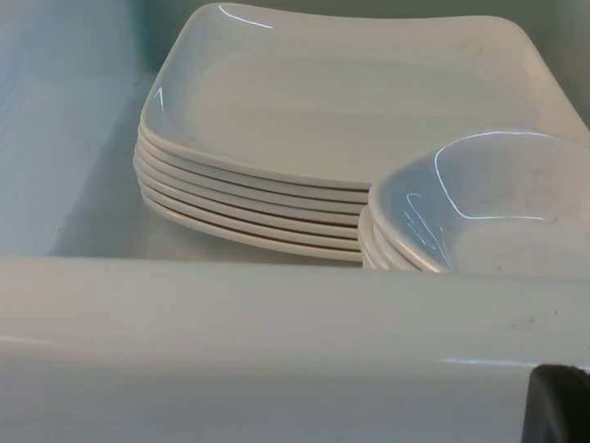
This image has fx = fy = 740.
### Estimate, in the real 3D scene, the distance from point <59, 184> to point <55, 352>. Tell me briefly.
About 304 millimetres apart.

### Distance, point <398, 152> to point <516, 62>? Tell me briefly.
They're about 128 millimetres apart.

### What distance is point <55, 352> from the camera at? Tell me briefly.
Depth: 126 millimetres.

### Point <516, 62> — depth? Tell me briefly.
486 millimetres from the camera.

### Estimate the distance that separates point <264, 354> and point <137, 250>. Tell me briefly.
287 millimetres or so.

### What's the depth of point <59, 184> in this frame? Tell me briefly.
It's 414 millimetres away.

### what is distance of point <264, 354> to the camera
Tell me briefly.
124 millimetres from the camera.

